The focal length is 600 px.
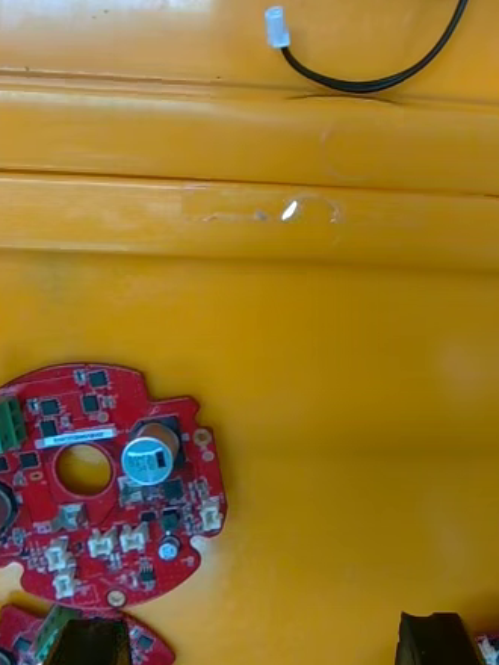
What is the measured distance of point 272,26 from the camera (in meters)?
0.153

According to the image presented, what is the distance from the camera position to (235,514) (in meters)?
0.216

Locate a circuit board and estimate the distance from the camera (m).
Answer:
(86, 481), 0.206 m

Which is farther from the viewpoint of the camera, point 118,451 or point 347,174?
point 118,451

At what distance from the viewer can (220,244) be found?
0.391ft

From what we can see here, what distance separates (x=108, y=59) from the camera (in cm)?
16.7

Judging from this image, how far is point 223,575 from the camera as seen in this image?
0.226 meters

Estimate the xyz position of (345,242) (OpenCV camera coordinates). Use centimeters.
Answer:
(1.9, -1.8, 11.9)

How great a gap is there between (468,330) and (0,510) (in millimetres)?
166

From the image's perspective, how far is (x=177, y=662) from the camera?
241 millimetres

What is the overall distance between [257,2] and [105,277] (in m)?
0.090

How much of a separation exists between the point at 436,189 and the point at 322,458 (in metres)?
0.118

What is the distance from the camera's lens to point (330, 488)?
0.697 feet

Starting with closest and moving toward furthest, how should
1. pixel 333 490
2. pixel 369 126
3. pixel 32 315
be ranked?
pixel 369 126 < pixel 32 315 < pixel 333 490

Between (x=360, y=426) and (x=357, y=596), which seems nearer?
(x=360, y=426)

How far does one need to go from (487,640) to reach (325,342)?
139 millimetres

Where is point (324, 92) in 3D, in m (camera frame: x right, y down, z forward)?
(0.021, -0.067, 0.168)

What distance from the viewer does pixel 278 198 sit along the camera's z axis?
0.116m
